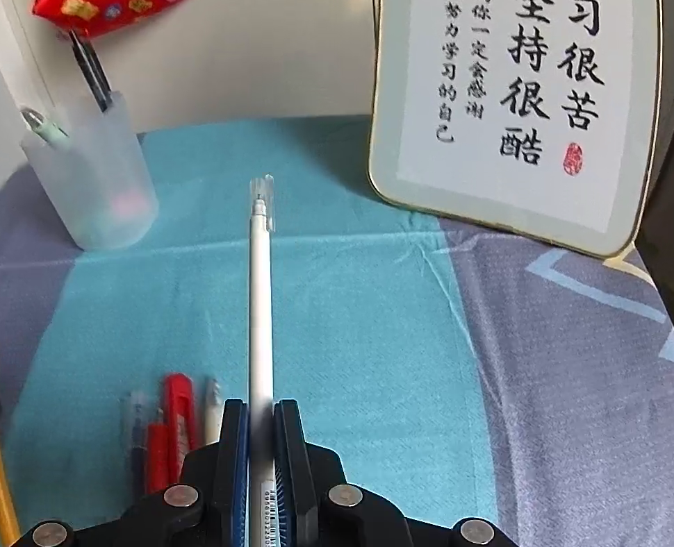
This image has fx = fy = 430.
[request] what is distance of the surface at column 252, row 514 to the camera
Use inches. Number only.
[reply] 3.9
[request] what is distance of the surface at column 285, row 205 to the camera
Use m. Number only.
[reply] 0.293
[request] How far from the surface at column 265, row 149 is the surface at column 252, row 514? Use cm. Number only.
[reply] 30.4
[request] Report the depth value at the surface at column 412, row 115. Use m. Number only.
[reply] 0.263
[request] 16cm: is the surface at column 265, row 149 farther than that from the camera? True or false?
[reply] true
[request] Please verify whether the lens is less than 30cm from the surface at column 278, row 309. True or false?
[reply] true
